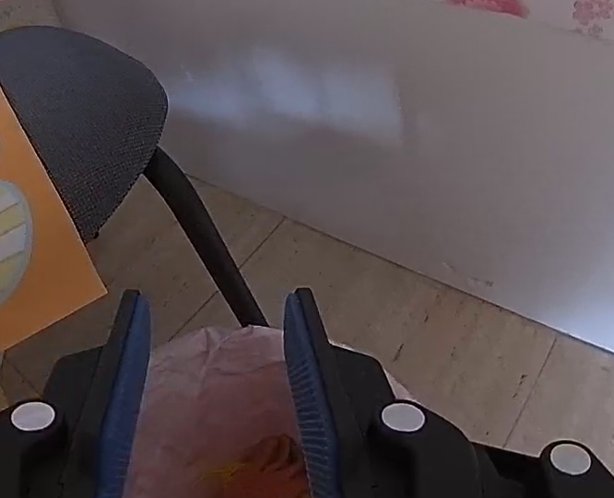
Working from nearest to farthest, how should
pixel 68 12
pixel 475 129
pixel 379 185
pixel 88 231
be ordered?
1. pixel 88 231
2. pixel 475 129
3. pixel 379 185
4. pixel 68 12

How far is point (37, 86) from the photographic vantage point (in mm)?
351

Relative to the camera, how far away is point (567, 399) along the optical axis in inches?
25.41

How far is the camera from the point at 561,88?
47.2cm

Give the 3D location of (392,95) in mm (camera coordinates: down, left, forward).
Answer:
(-164, -96, 599)

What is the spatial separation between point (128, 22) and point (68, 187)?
0.60 metres

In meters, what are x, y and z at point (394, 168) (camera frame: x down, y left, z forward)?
(-0.095, -0.107, 0.681)

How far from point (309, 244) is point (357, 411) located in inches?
30.25

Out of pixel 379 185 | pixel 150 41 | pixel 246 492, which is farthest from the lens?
pixel 150 41

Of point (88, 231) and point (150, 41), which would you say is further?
point (150, 41)

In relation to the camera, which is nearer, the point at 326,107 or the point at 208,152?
the point at 326,107

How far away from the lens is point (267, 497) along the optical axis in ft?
1.59

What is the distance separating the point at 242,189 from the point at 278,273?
0.17 meters

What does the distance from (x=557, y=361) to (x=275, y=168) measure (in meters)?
0.48

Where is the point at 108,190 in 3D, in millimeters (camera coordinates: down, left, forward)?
(-31, 107, 293)

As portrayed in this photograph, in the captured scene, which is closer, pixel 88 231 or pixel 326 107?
pixel 88 231

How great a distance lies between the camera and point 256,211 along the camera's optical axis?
916mm

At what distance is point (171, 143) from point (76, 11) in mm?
282

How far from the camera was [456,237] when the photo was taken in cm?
69.7

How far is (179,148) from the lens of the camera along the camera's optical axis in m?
0.94

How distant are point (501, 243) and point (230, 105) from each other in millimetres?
414

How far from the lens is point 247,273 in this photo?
838mm

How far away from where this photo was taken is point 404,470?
0.08 metres
